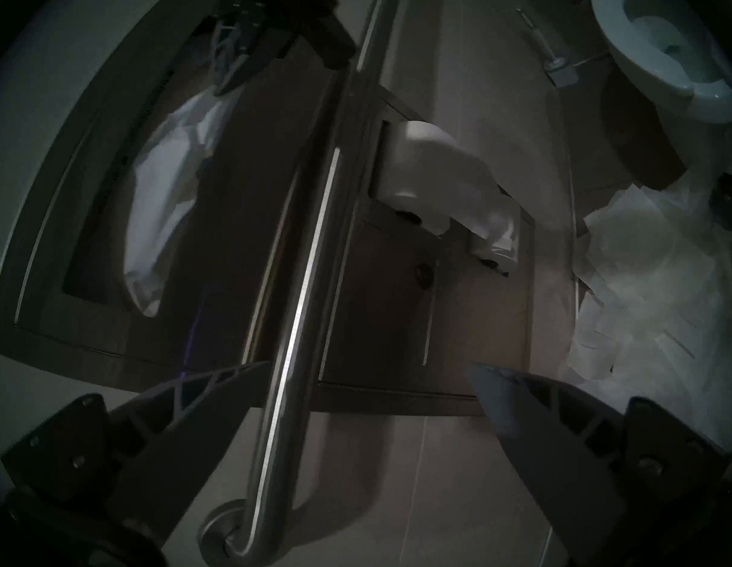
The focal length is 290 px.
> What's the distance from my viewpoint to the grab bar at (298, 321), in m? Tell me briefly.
Maybe 0.235 m.
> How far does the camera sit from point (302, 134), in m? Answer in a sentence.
It's roughly 0.324 m from the lens.
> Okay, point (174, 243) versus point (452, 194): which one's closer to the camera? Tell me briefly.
Point (174, 243).
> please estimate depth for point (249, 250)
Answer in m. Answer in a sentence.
Point (249, 250) sits about 0.274 m away.
